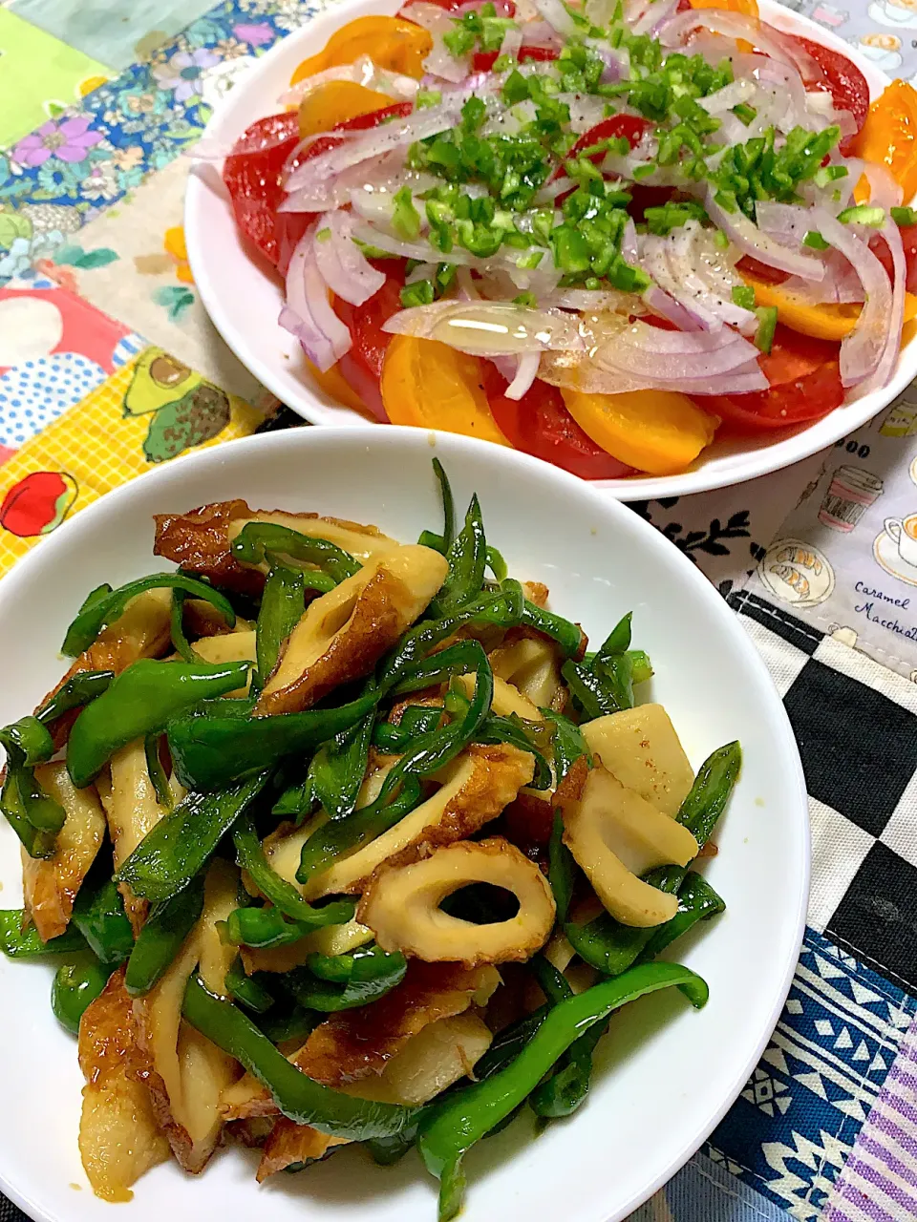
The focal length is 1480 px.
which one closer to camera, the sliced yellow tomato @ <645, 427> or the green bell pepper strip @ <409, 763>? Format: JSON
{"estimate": "green bell pepper strip"}

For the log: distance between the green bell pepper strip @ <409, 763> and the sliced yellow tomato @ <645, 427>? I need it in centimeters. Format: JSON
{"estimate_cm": 14.4}

